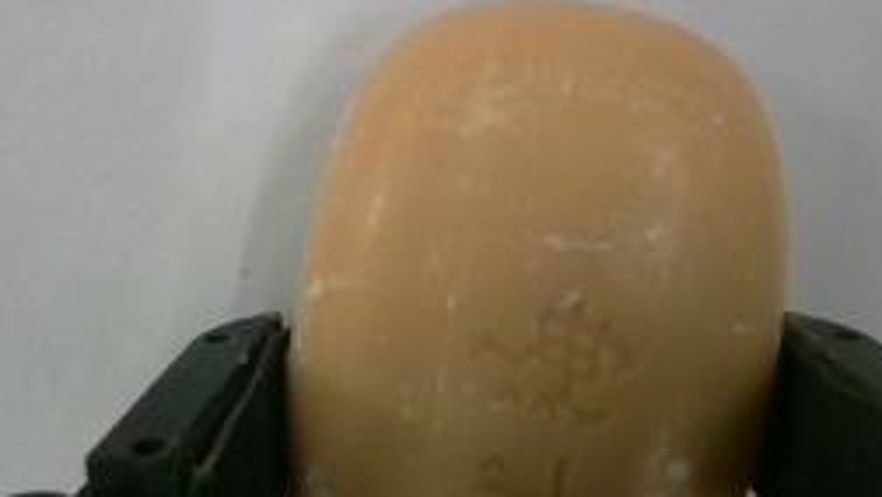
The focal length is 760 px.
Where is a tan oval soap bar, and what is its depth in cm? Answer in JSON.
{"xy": [537, 323], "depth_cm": 7.3}
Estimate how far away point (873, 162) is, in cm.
11.0
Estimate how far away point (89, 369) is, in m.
0.112
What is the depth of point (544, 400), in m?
0.074
